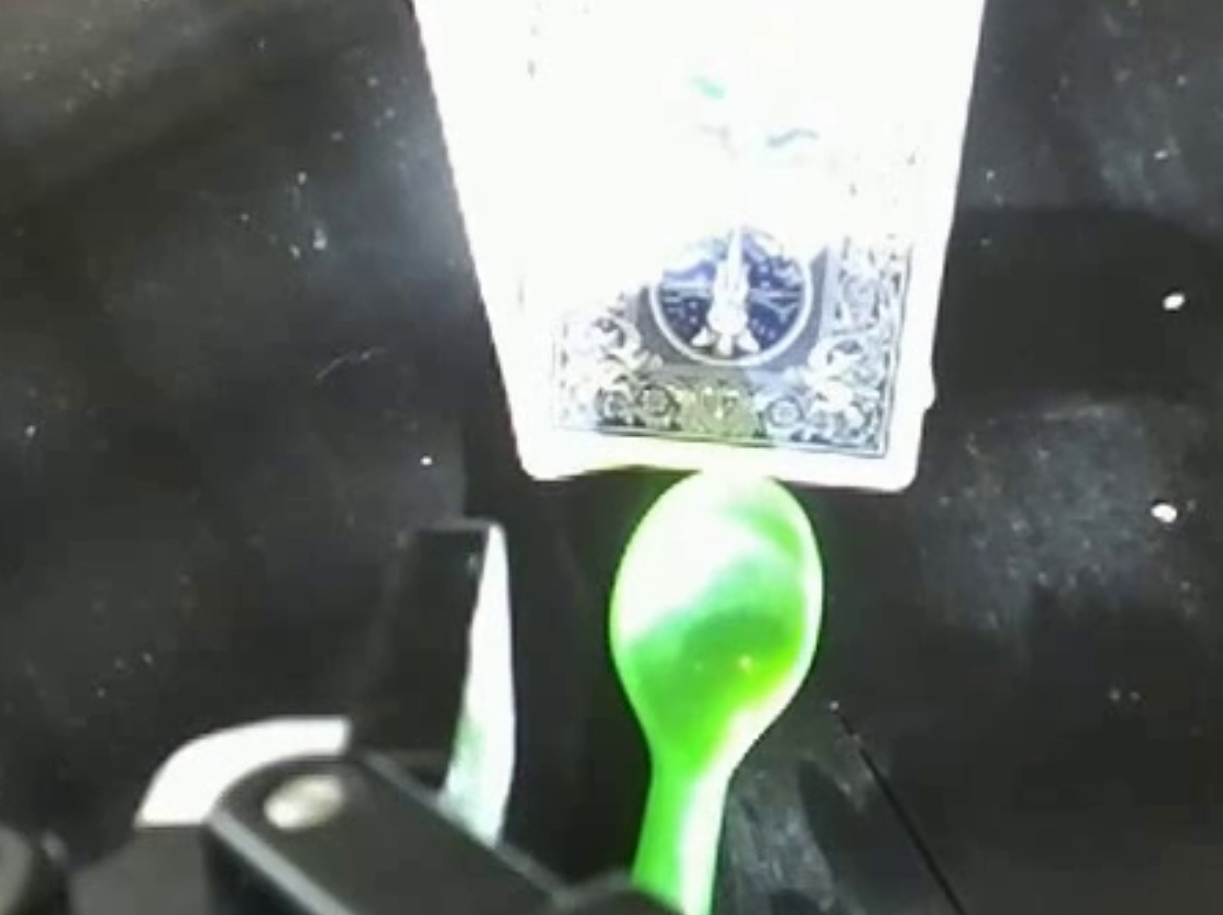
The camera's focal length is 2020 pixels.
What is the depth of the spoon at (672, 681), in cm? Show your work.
True span ≈ 2.8 cm
Edges: (611, 661), (778, 716)
Span in the image = √((778 - 611)² + (716 - 661)²) = 176 px
Depth = focal length · true span / span in the image = 2020 · 2.8 / 176 = 32.1 cm
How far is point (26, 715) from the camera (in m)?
0.348
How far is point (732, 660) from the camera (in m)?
0.313
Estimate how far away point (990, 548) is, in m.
0.324
